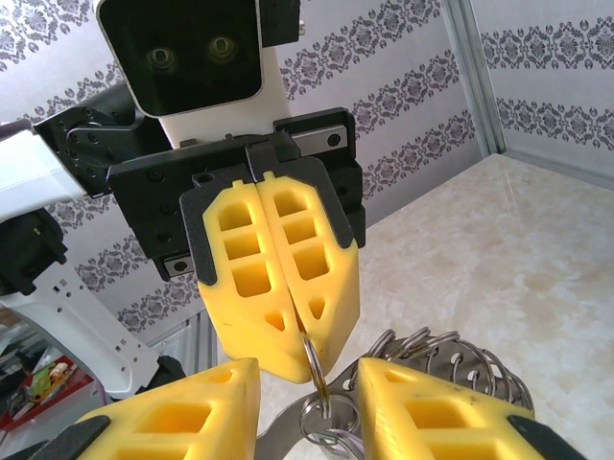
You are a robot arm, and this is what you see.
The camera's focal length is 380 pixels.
10 centimetres — is the surface at [379, 382] closer than that to the camera? Write 1 for yes and 0 for no.
1
How far away does the surface at [597, 438] sit from the point where this was shot (cm)?
34.6 centimetres
Estimate the real-world distance between the surface at [183, 236] and the surface at [99, 200]. (in cm)
65.9 centimetres
the surface at [556, 248] further than 39 centimetres from cam
Write 1 for yes and 0 for no.
1
From the camera, how far is the surface at [148, 141] (cm)?
21.8 centimetres
I need the actual distance from the surface at [390, 19] to the surface at [556, 248], not the on-screen one. (in cm)
50.3 centimetres
Is it more than 100 centimetres from the camera to the surface at [99, 200]? Write 1 for yes and 0 for no.
0
please estimate depth for the surface at [390, 19]
(in cm)
71.0 centimetres
